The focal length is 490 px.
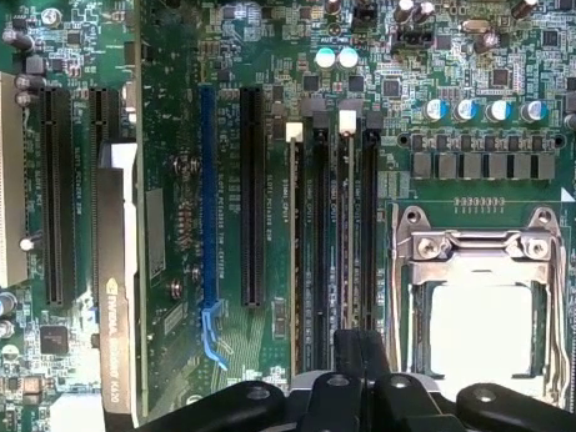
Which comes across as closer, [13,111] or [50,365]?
[13,111]

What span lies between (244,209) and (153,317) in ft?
0.232

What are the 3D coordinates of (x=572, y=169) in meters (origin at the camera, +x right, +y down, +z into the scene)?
(0.121, -0.020, 0.200)

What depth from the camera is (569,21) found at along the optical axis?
0.637 ft

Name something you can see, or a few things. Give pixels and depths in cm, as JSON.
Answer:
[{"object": "graphics card", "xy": [115, 289], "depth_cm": 14.4}, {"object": "square processor socket", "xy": [480, 301], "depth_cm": 20.2}]

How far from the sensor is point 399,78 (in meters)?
0.200

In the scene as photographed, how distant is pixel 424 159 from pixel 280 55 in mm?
74

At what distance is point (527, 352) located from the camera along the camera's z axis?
0.203 meters

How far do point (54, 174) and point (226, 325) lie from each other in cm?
9.5

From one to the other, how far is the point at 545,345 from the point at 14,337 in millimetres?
228

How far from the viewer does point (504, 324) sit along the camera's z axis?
0.663 feet

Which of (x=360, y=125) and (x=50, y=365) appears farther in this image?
(x=50, y=365)

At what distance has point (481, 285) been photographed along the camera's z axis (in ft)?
0.660

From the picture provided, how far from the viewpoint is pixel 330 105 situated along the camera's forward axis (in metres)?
0.203

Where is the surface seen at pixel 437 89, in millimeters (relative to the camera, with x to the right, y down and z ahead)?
(63, -53, 200)

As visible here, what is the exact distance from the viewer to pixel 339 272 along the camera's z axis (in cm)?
20.7

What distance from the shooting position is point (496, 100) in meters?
0.199
